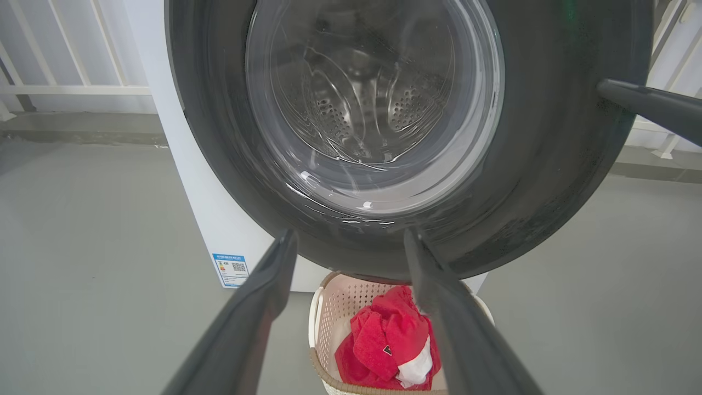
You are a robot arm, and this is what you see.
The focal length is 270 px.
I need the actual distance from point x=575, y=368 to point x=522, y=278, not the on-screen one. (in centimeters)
23.9
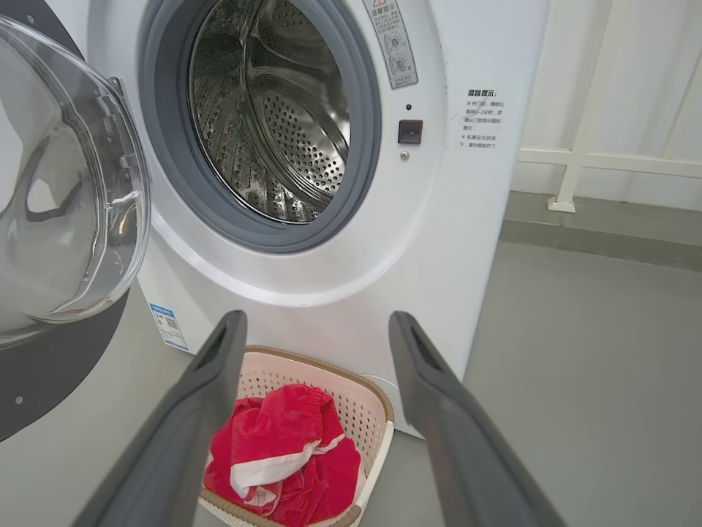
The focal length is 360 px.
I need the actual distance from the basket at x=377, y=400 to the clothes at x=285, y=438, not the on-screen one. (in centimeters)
14.2
